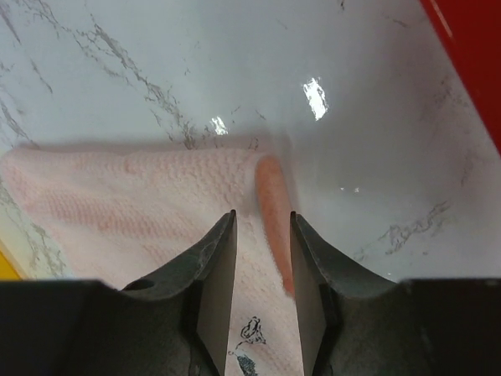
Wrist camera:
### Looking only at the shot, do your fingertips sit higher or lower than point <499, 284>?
Higher

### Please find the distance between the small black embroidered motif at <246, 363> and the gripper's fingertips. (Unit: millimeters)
176

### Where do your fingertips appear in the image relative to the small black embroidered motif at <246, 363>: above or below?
Above

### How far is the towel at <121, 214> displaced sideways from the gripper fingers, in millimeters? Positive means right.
-102

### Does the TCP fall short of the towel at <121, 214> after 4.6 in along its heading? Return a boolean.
False

